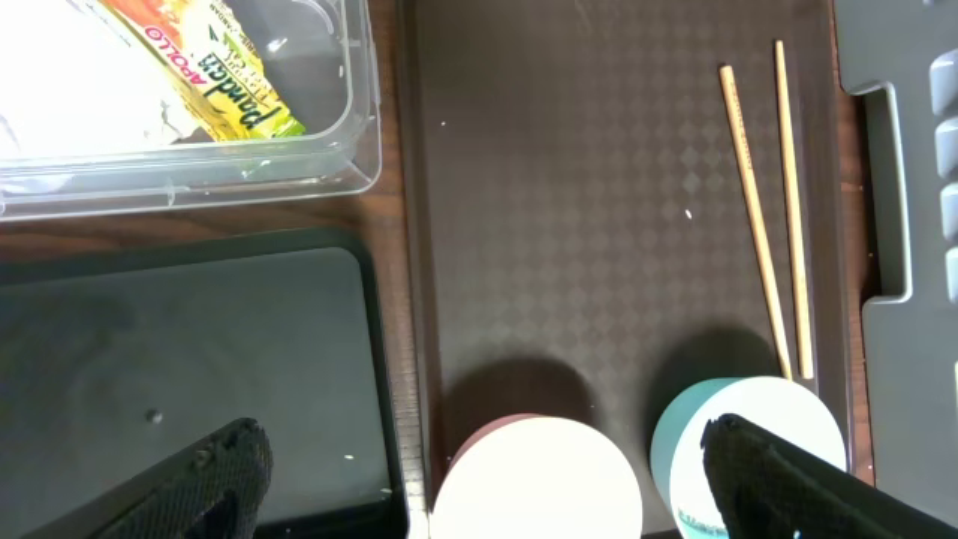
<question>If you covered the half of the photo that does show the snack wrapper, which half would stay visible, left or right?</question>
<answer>Right</answer>
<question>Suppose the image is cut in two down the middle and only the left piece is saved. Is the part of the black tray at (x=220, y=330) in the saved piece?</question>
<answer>Yes</answer>
